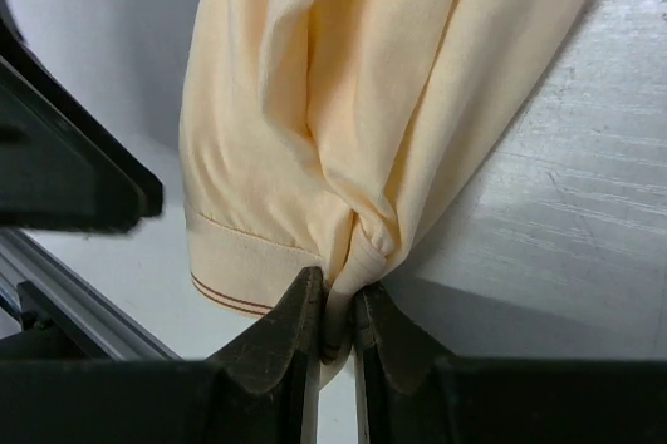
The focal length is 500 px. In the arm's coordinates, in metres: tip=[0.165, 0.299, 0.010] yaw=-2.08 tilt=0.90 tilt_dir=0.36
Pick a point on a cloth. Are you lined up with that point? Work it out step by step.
Cloth: pixel (372, 45)
Going straight down, the gripper lands at: (346, 265)
Offset right in the picture ≈ 0.023 m
Offset up in the picture ≈ 0.066 m
Picture right, in the arm's axes = (cos(yaw), sin(yaw)) = (cos(-2.08), sin(-2.08)) = (-0.487, -0.873)
Picture up, in the arm's axes = (-sin(yaw), cos(yaw)) = (0.873, -0.487)
Move = offset right * picture right + offset up * picture up = 0.023 * (-0.487, -0.873) + 0.066 * (0.873, -0.487) = (0.046, -0.052) m
Target = tip + move = (0.165, 0.299) + (0.046, -0.052) = (0.211, 0.247) m
Length of the move = sqrt(0.046^2 + (-0.052)^2) = 0.069 m
Lined up (within 0.02 m)? 0.069 >= 0.02, so no
